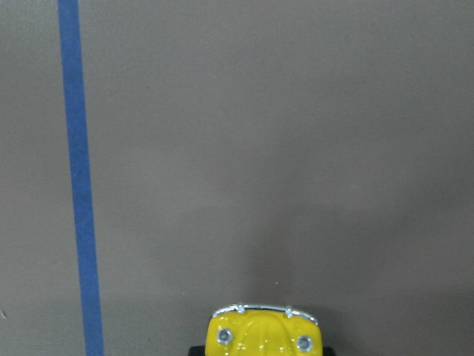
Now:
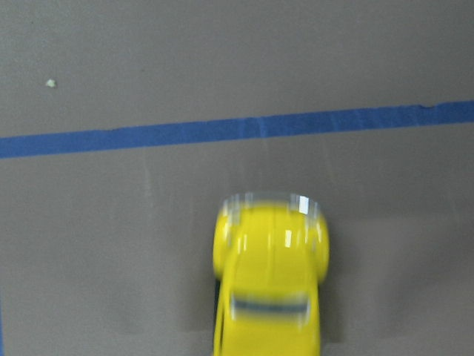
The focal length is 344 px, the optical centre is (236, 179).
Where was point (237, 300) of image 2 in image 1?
out of view
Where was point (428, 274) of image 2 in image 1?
out of view
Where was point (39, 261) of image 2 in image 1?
out of view
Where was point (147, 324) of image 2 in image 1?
out of view
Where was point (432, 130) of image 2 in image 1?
out of view
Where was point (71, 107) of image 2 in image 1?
out of view
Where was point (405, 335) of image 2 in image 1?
out of view
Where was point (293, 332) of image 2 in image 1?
out of view
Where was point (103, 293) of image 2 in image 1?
out of view
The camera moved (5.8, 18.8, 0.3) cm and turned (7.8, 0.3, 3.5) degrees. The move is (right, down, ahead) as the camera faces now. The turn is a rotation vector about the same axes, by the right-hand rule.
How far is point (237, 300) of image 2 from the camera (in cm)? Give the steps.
Match in image 1: out of view, so can't triangulate
Estimated depth ~ 12.8 cm
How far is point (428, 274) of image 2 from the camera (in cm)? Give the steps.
Match in image 1: out of view, so can't triangulate
Estimated depth ~ 16.2 cm
